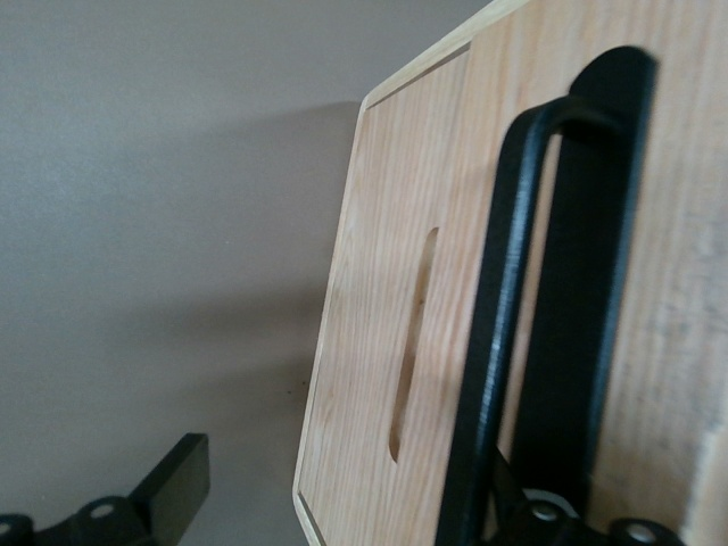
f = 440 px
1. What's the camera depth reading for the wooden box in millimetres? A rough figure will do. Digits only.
245
